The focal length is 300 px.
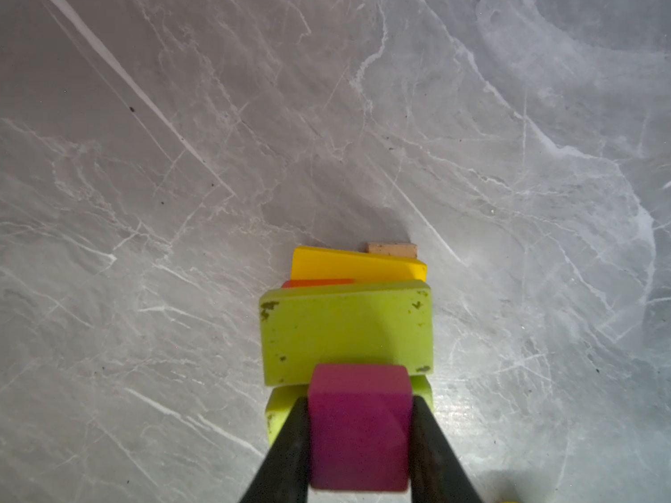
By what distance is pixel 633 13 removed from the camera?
0.145 m

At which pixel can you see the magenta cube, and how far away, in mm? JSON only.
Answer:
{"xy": [359, 438], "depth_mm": 86}

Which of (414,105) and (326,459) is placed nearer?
(326,459)

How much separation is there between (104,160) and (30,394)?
0.124 meters

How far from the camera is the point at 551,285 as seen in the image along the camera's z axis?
162 mm

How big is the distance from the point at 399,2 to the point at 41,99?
0.606ft

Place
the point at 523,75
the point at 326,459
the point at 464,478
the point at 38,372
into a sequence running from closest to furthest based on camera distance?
the point at 464,478
the point at 326,459
the point at 523,75
the point at 38,372

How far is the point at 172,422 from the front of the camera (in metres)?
0.176

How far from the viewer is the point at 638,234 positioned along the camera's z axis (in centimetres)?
15.7

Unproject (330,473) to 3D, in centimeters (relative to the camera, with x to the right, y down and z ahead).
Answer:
(-0.1, 5.9, 8.7)

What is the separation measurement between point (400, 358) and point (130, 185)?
15.5 cm

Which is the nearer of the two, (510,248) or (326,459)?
(326,459)

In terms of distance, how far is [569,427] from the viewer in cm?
17.1

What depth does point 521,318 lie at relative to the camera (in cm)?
16.4

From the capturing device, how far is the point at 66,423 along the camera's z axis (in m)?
0.178

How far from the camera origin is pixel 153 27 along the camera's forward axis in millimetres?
154

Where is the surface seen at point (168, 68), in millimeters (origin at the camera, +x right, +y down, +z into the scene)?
(-83, -86, 156)

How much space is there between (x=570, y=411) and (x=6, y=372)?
0.314m
